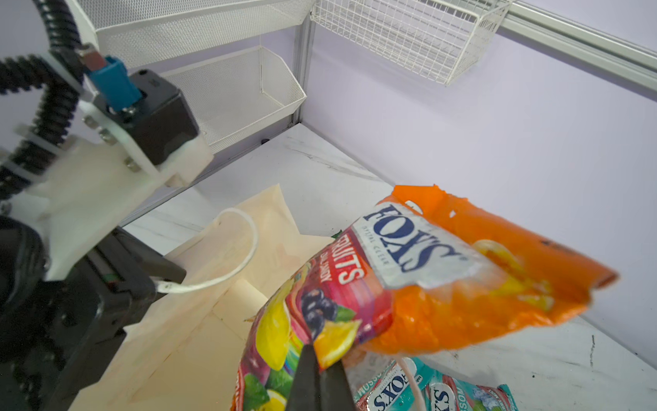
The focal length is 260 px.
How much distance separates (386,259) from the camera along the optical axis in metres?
0.089

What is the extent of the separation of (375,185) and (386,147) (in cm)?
9.6

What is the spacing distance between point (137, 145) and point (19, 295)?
2.72 inches

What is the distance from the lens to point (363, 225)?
107 millimetres

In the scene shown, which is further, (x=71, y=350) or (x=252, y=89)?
(x=252, y=89)

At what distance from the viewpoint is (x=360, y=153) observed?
2.464 ft

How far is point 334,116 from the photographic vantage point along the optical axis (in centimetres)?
74.7

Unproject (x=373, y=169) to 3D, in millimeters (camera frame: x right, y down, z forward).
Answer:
(127, -97, 755)

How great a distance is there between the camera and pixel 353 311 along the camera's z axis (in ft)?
0.265

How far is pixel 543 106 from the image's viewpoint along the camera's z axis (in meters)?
0.464

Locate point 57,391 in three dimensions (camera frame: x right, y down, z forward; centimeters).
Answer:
(-11.1, 7.2, 10.1)

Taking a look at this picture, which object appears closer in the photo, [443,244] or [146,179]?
[443,244]

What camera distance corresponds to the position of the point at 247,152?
67.9 centimetres

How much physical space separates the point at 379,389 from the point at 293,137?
23.47 inches

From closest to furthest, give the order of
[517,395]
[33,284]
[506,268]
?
1. [506,268]
2. [33,284]
3. [517,395]

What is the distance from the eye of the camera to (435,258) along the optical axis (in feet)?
0.272

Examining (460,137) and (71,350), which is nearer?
(71,350)

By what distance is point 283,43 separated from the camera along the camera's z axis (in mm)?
634

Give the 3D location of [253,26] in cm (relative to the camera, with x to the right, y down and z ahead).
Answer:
(-10.8, -24.0, 36.8)

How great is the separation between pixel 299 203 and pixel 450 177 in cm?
35.9

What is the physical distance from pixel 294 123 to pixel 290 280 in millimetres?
755

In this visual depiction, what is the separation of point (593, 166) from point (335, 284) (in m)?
0.587

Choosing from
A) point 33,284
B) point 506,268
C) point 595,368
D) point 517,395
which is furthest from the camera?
point 595,368
